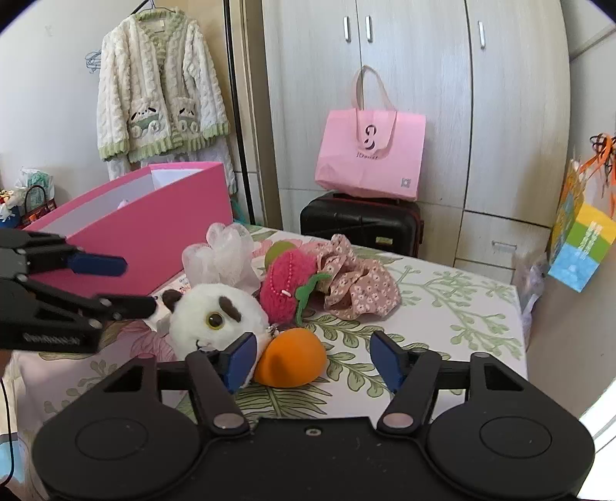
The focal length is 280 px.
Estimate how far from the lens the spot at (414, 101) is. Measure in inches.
29.2 in
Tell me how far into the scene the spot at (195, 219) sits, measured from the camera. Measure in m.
0.348 m
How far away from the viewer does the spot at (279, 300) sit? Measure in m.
0.233 m
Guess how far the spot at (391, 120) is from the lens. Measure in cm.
74.1 cm
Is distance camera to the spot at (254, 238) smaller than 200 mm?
no
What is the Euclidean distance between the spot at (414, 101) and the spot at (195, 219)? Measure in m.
0.772 m
